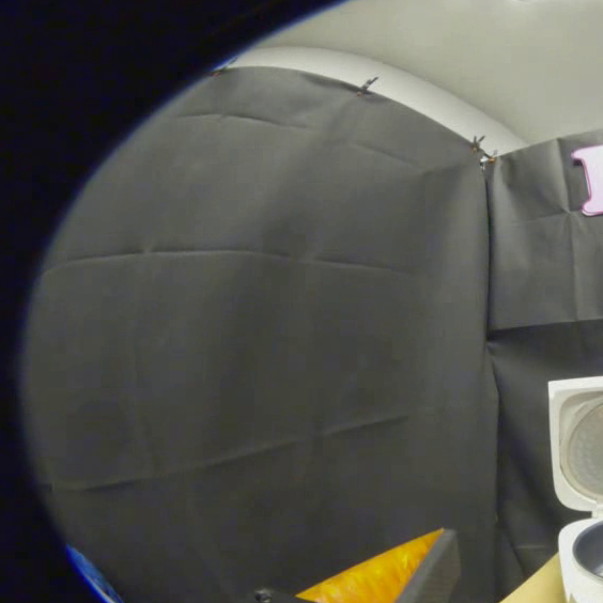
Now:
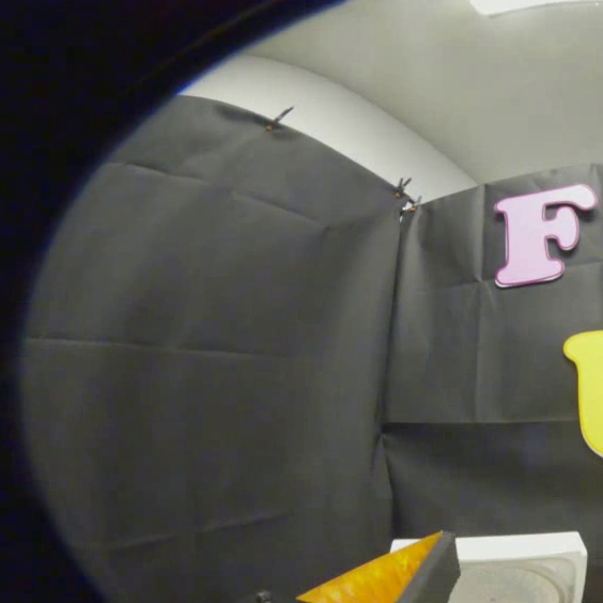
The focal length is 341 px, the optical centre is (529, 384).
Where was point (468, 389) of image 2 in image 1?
[569, 297]
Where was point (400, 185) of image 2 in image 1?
[476, 142]
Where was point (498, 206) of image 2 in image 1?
[575, 155]
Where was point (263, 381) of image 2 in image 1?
[388, 289]
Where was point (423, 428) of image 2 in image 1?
[528, 333]
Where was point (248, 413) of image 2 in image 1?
[375, 315]
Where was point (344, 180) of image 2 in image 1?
[432, 133]
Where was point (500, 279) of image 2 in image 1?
[587, 209]
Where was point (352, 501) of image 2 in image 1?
[463, 402]
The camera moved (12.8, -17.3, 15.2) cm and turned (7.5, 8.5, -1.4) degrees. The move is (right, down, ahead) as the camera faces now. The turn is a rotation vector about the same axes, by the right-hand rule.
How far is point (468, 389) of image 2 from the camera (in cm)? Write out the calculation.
Match in image 1: (569, 297)
Lens distortion: too large to triangulate
Estimated depth ≈ 84.3 cm
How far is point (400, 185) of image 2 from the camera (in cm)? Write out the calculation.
Match in image 1: (476, 142)
Lens distortion: too large to triangulate
Estimated depth ≈ 103.8 cm
